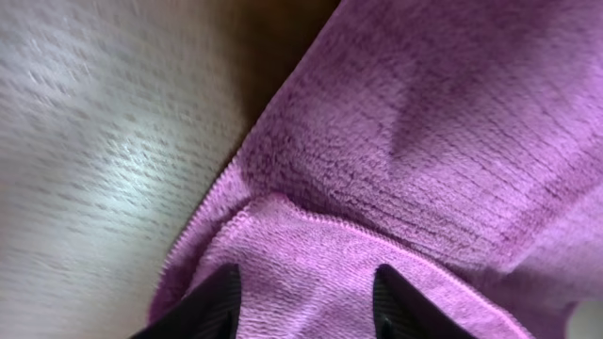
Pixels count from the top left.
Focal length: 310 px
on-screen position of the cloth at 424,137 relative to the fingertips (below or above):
above
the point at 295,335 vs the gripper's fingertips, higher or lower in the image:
lower
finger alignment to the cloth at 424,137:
4.6 cm to the right, 3.3 cm up
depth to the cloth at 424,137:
11.4 cm
